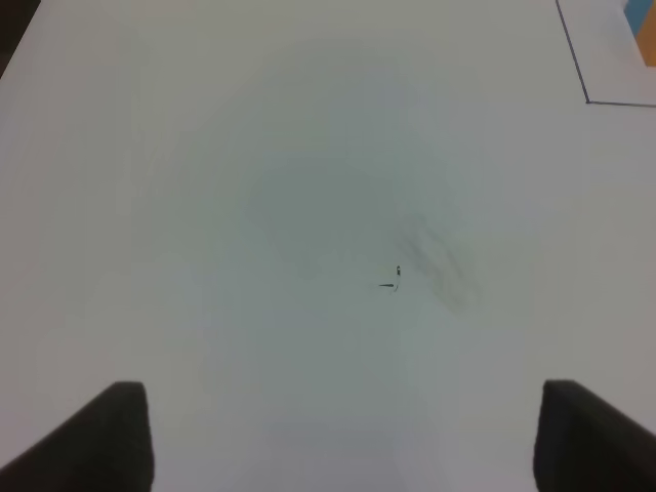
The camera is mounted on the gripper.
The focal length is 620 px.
Measured from the camera, the point at (223, 387) is 0.371m away.
Of the point at (129, 405) and the point at (508, 384), the one nearer the lens is the point at (129, 405).
The depth at the point at (58, 315) is 0.390m.
Comparing how far the point at (390, 114) and the point at (337, 324) are from the camera, the farther is the point at (390, 114).
